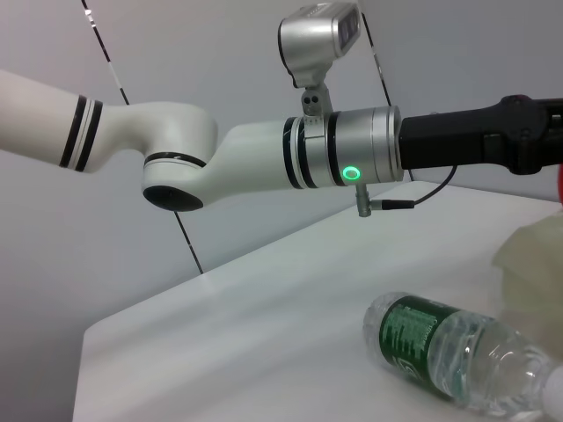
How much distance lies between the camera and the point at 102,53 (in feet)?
2.523

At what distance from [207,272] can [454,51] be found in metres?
0.487

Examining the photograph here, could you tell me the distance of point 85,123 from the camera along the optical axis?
1.423 ft

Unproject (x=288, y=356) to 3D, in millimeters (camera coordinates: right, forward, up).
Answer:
(2, 519, -140)

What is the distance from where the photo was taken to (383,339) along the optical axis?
0.414 m

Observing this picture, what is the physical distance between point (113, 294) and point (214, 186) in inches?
18.94

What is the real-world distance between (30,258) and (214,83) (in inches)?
14.85

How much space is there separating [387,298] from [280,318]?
0.200 metres

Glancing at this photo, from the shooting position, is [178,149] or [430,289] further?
[430,289]

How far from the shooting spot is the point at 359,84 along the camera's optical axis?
882mm

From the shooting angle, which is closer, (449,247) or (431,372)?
(431,372)

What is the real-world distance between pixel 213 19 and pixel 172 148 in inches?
16.96

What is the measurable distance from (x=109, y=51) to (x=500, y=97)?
21.11 inches

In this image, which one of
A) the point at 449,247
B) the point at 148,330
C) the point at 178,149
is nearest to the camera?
the point at 178,149

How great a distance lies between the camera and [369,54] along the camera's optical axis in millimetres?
877

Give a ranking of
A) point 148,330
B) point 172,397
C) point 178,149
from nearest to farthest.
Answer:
1. point 178,149
2. point 172,397
3. point 148,330

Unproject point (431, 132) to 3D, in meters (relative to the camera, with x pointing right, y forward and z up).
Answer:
(0.101, 0.373, 0.056)

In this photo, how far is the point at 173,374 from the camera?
0.567 m

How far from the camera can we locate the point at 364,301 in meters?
0.570

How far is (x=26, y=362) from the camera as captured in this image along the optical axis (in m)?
0.816

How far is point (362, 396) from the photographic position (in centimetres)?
42.2

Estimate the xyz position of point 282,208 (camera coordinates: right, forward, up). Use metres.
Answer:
(-0.007, 0.888, 0.006)
